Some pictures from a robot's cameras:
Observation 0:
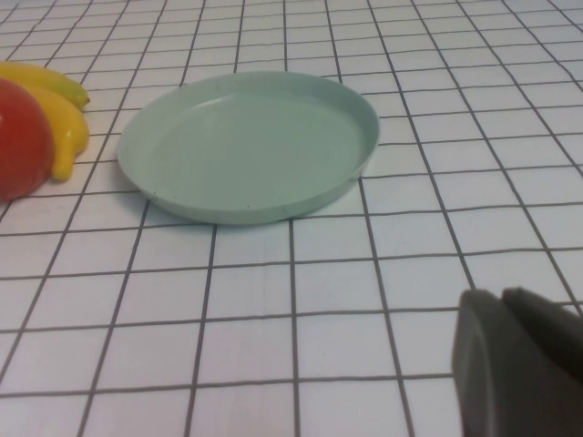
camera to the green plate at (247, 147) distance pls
16.3 in.
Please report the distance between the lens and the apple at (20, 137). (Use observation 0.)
13.8 in.
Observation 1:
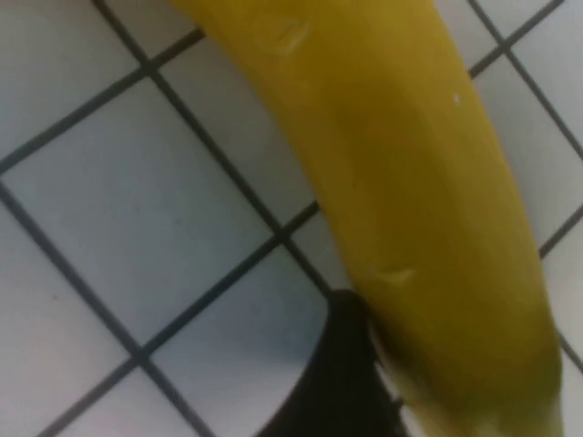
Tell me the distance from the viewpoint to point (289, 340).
5.0 in.
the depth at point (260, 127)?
5.1 in.
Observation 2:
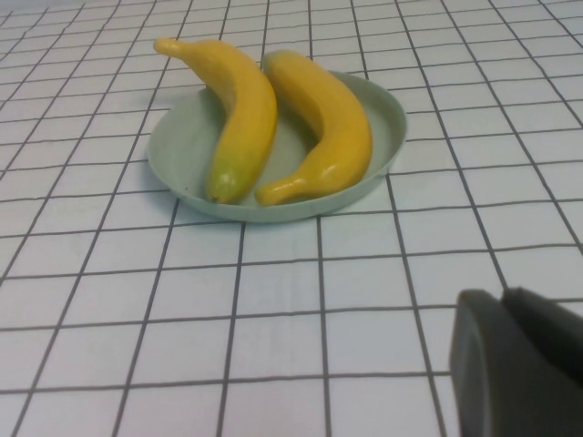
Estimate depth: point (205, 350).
11.0 in.
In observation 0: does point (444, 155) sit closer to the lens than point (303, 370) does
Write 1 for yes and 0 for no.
0
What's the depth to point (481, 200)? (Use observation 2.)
13.9 in.
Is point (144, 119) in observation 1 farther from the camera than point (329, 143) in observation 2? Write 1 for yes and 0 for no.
0
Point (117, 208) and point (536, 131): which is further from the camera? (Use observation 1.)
Point (536, 131).
